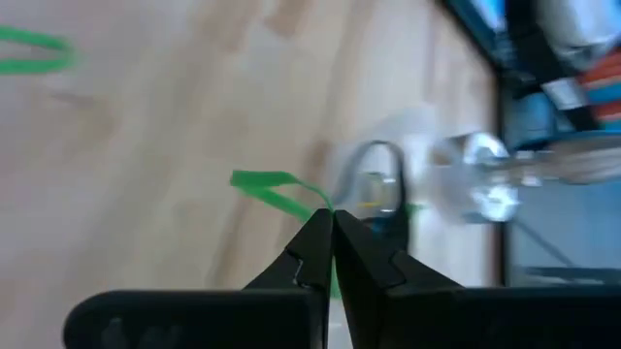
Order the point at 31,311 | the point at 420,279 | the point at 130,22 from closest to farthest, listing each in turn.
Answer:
the point at 420,279 < the point at 31,311 < the point at 130,22

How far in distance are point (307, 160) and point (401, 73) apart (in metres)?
0.205

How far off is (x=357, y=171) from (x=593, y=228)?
4.143m

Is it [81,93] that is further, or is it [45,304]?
[81,93]

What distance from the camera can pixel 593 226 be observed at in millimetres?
3244

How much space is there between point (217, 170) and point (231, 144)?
0.022 m

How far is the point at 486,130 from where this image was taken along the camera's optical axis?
527 mm

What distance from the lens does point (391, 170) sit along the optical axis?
1.136ft

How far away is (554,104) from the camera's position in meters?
1.214

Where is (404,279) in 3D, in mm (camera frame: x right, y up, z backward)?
(18, -21, -61)

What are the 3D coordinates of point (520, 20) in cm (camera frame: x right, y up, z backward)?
(67.8, 48.8, -100.2)

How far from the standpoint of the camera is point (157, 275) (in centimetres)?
18.6

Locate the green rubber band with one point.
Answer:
(277, 189)

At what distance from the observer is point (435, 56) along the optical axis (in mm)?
462

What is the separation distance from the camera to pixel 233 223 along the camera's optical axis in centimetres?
22.2

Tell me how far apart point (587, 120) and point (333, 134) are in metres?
1.452

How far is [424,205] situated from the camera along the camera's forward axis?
0.373 meters

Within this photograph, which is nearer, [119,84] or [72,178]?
[72,178]
